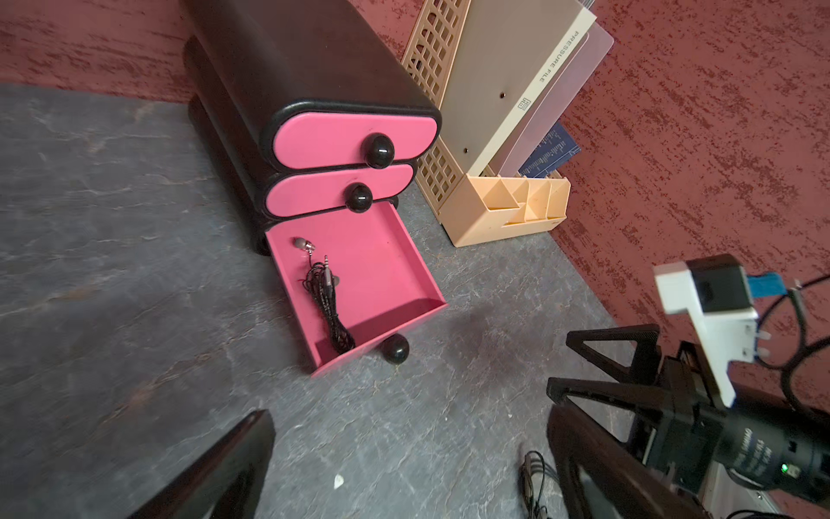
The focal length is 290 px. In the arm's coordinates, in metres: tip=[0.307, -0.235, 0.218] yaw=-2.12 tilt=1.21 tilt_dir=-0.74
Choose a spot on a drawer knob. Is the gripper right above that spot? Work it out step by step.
Drawer knob: pixel (378, 148)
Going straight down, the gripper lands at: (297, 480)
Error right in the picture ≈ -0.010 m (as if seen from straight overhead; perspective puts the point's pixel right of the landing spot)
Error up in the picture ≈ 0.216 m
Picture right, in the arm's axes = (cos(yaw), sin(yaw)) = (cos(-2.12), sin(-2.12)) = (-0.522, -0.853)
Picture up, in the arm's axes = (-sin(yaw), cos(yaw)) = (0.853, -0.522)
Move = error right × picture right + error up × picture up = -0.010 × (-0.522, -0.853) + 0.216 × (0.853, -0.522) = (0.189, -0.104) m
Goal = tip + move = (0.307, -0.235) + (0.189, -0.104) = (0.496, -0.339) m
Length of the move = √(0.189² + (-0.104)²) = 0.216 m
Lined up (within 0.02 m)? 0.216 ≥ 0.02, so no
